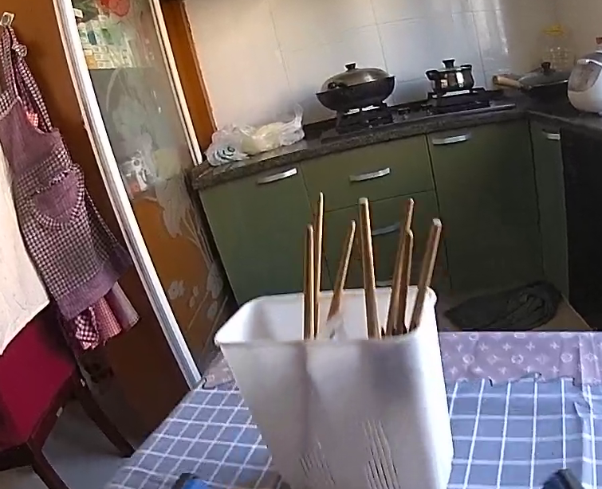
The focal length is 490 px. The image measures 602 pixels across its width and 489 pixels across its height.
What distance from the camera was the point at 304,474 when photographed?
1.164 feet

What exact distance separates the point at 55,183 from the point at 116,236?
0.242 meters

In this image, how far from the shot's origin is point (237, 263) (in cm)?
198.2

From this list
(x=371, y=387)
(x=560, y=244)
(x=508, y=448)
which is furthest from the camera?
(x=560, y=244)

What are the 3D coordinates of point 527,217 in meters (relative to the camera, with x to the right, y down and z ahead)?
(0.893, -0.137, 1.826)

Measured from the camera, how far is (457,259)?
191.8cm

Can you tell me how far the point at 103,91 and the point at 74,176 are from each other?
282 millimetres

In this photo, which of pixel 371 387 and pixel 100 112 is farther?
pixel 100 112

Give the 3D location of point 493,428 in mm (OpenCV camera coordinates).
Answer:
(165, 156, 378)

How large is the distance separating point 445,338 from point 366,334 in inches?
9.17

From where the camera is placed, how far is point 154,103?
5.640 ft

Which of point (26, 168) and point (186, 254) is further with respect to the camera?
point (186, 254)

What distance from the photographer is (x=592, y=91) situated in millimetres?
1277

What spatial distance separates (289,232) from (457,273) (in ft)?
2.296

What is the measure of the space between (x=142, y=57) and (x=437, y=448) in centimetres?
175.2

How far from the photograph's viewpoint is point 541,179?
1.695 m

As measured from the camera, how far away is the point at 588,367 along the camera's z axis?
0.408 metres

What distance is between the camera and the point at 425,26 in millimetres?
2111

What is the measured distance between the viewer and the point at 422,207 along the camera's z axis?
1.847 m

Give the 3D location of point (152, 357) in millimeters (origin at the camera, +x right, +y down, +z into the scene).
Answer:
(-480, 342, 1495)

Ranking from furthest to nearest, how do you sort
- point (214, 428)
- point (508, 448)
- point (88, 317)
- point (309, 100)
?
1. point (309, 100)
2. point (88, 317)
3. point (214, 428)
4. point (508, 448)

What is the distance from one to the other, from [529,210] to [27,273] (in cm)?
177.8

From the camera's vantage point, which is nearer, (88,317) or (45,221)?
(45,221)
